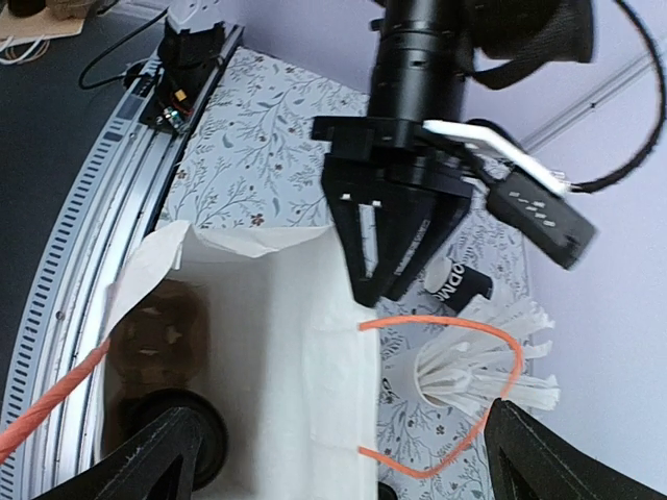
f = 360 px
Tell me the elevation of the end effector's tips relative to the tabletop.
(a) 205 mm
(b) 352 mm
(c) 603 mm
b
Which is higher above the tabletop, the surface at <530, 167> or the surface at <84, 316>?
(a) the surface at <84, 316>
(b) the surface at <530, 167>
b
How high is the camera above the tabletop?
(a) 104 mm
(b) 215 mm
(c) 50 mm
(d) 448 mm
d
